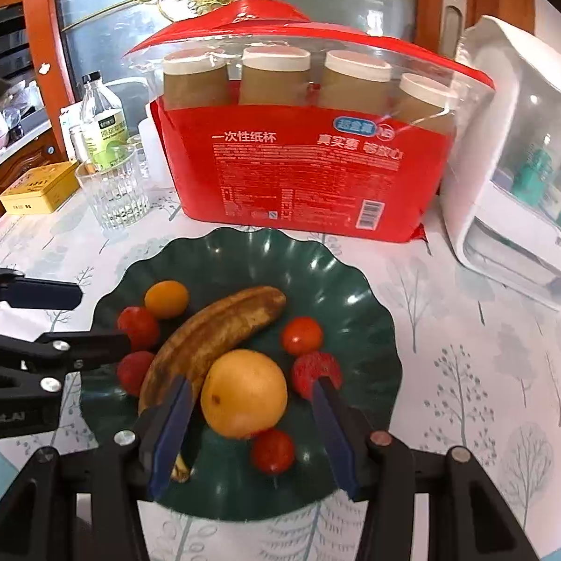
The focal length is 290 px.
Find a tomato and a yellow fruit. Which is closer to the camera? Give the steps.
Tomato: at (301, 335), depth ≈ 19.7 cm
Yellow fruit: at (244, 392), depth ≈ 14.8 cm
Depths: 14.8 < 19.7
Answer: yellow fruit
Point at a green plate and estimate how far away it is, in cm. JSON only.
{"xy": [226, 262], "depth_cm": 26.0}
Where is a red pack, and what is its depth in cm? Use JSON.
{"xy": [288, 122], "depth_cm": 19.2}
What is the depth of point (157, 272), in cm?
24.9
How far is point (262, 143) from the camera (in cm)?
21.2
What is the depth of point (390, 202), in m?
0.241
